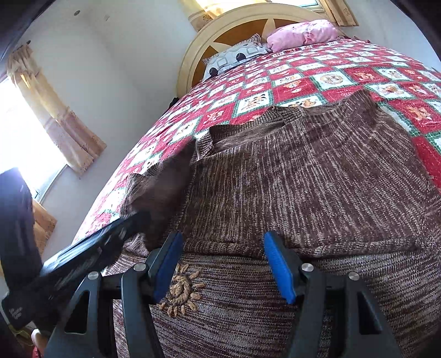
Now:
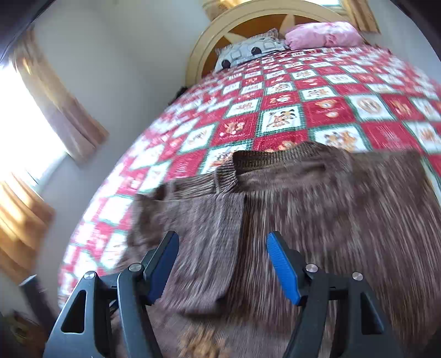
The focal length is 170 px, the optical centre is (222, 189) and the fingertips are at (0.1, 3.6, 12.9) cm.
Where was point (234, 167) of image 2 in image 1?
[211, 138]
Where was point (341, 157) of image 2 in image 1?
[296, 111]
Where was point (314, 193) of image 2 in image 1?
[273, 138]
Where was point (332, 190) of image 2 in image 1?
[288, 133]
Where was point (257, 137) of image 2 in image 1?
[233, 118]
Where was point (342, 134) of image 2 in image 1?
[303, 102]
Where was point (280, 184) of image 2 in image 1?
[247, 140]
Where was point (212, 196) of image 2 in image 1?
[193, 162]
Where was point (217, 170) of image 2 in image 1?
[198, 143]
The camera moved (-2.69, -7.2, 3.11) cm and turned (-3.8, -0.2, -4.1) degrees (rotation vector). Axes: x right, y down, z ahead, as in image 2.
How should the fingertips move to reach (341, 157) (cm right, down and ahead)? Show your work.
Same point in image 1: (296, 111)
Lens distortion: too large to triangulate
Estimated depth: about 15.2 cm
Right of the camera: about 13.3 cm
Down from the camera: about -3.6 cm
From the fingertips = (right, down, depth) - fingertips = (13.3, -3.6, 15.2) - (0.1, 3.6, 12.9) = (13.2, -7.2, 2.3) cm
Is that point where the fingertips would close? no
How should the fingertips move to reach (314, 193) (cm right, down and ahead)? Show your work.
Same point in image 1: (273, 138)
Lens distortion: large, but it has little effect on this depth
Without the rotation = (273, 138) rotated by (3.8, 0.2, 4.1) degrees = (279, 129)
Shift in y = 129 - 193 = -64 px
Pixels from centre = 129 - 189 = -60 px
Depth = (focal length * move down - pixels from centre * move ahead) / shift = (170 * (-7.2) - (-60) * 3.11) / (-64) = (-1224 - (-186.6)) / (-64) = -1037.4 / (-64) = 16.2 cm
Right of the camera: about 9.8 cm
Down from the camera: about 0.4 cm
From the fingertips = (right, down, depth) - fingertips = (9.8, 0.4, 16.2) - (0.1, 3.6, 12.9) = (9.7, -3.2, 3.3) cm
Is that point where the fingertips would close? no
